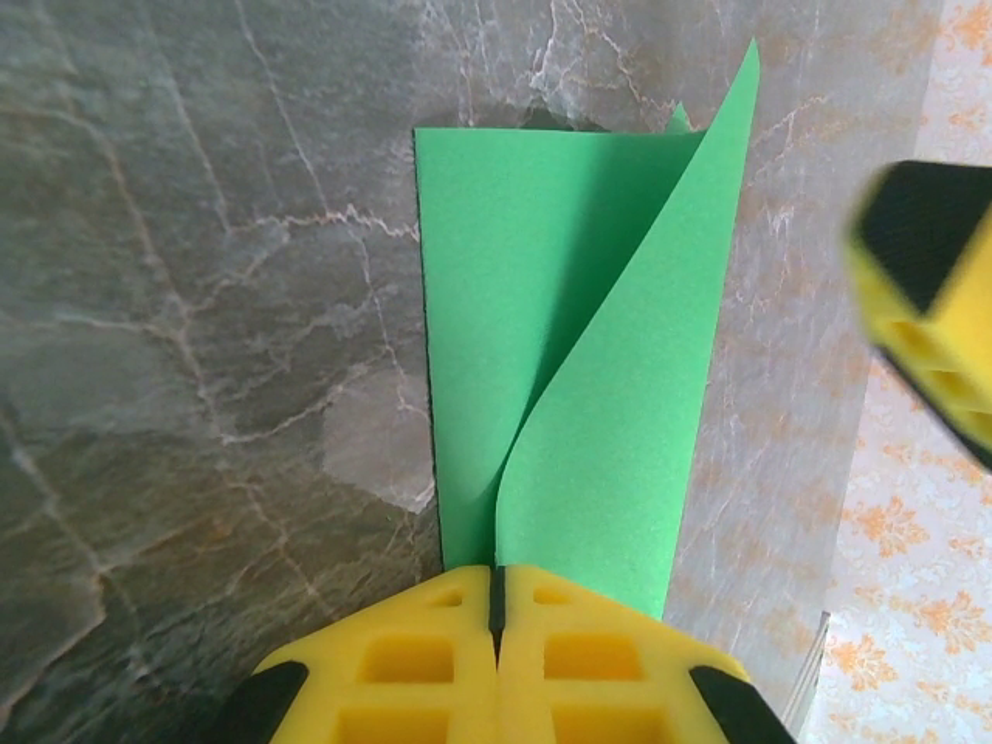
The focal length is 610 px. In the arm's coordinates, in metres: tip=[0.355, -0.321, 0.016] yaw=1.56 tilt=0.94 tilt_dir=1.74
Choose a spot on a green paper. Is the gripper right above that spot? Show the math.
Green paper: at (577, 247)
Spot straight below the gripper: (468, 585)
Gap right in the picture ≈ 0.020 m
Gap up in the picture ≈ 0.051 m
Picture right, in the arm's axes = (cos(yaw), sin(yaw)) = (cos(1.56), sin(1.56)) = (0.011, 1.000)
Picture up, in the arm's axes = (-sin(yaw), cos(yaw)) = (-1.000, 0.011)
Move = gap right × picture right + gap up × picture up = 0.020 × (0.011, 1.000) + 0.051 × (-1.000, 0.011) = (-0.051, 0.021) m
New position = tip + move = (0.355, -0.321) + (-0.051, 0.021) = (0.304, -0.300) m
Distance to move = √((-0.051)² + 0.021²) = 0.055 m
Lined up (within 0.02 m)? 0.055 ≥ 0.02, so no
